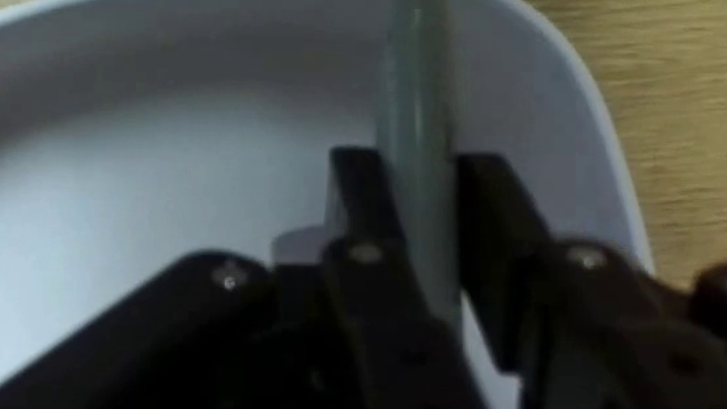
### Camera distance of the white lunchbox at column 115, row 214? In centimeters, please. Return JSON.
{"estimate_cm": 25.4}

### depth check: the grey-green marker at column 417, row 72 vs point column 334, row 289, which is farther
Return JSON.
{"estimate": "grey-green marker at column 417, row 72"}

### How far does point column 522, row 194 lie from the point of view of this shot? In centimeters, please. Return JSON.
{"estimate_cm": 15.5}

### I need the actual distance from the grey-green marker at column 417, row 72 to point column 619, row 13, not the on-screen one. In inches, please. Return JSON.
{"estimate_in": 5.3}

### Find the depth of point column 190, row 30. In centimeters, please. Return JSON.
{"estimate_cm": 23.5}

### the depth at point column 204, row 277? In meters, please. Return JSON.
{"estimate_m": 0.118}

